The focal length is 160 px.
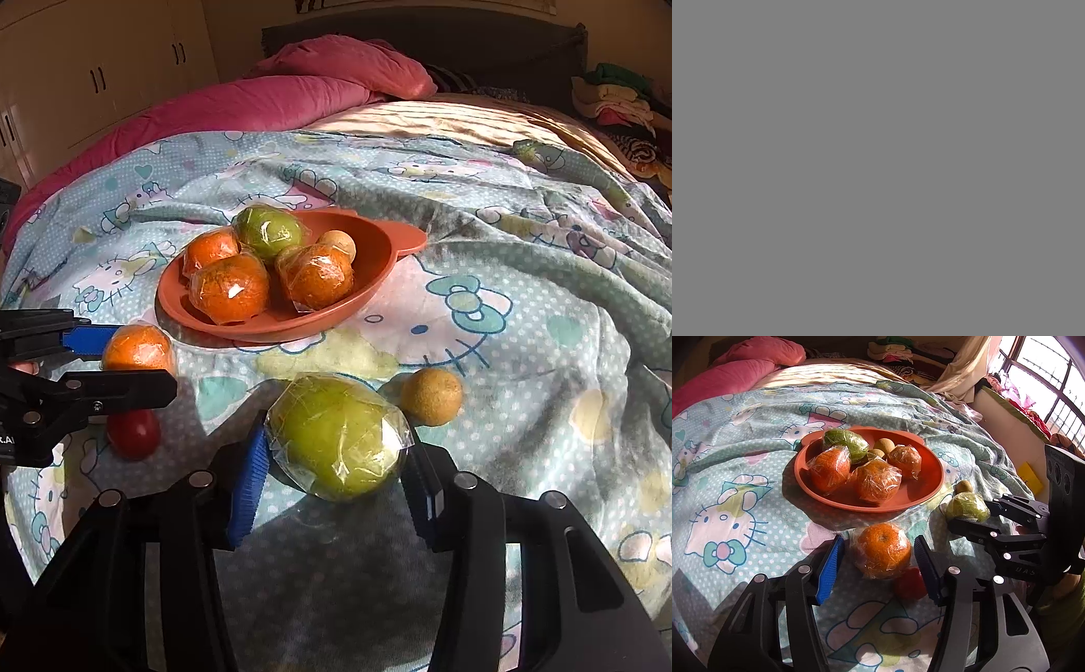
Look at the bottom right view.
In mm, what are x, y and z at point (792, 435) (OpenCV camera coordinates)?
(-113, -85, 174)

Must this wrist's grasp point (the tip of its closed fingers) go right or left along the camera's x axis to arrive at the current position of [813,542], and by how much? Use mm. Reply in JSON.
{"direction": "left", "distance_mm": 49}

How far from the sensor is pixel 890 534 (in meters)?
0.101

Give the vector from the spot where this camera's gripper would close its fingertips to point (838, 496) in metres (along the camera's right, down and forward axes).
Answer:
(-0.035, -0.039, 0.010)

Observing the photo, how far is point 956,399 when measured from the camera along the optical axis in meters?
1.244

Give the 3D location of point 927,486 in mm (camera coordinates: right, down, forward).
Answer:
(52, -16, 161)

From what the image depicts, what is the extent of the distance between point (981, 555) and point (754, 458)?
27.9cm

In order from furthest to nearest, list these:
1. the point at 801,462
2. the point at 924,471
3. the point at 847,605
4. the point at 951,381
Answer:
the point at 951,381 > the point at 924,471 > the point at 801,462 > the point at 847,605

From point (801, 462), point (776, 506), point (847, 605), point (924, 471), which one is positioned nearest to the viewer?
point (847, 605)

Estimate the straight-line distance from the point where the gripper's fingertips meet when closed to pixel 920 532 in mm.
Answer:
41

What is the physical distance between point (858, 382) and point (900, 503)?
1.646ft

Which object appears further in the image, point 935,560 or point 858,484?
point 858,484

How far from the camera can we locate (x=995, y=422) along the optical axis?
1.129 metres

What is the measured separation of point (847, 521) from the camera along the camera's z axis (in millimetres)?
128

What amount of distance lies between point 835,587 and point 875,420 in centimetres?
22.3

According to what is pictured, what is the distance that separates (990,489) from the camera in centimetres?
22.0

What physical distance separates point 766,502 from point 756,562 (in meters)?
0.055

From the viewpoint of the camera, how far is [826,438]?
0.149 metres

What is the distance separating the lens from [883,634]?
85 mm

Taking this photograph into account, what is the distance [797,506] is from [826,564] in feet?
0.221

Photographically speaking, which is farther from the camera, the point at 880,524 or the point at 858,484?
the point at 858,484

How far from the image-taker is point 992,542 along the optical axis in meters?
0.106

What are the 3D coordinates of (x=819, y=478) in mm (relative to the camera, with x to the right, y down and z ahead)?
(-48, -19, 125)

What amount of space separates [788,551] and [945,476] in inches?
7.32

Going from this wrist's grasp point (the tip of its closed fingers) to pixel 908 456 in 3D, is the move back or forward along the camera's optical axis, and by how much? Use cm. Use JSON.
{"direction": "forward", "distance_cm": 2.6}

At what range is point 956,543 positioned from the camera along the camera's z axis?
0.469ft

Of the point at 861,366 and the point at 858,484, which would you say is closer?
the point at 858,484
